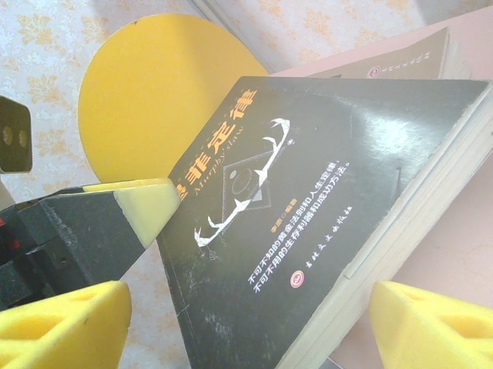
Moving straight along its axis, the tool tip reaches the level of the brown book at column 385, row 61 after 9 cm.
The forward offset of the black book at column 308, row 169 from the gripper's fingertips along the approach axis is 5 cm.
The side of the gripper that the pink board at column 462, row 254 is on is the right.
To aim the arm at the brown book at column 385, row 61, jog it 7 cm to the right and 6 cm up.
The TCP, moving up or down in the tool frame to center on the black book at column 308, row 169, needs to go 2 cm up.
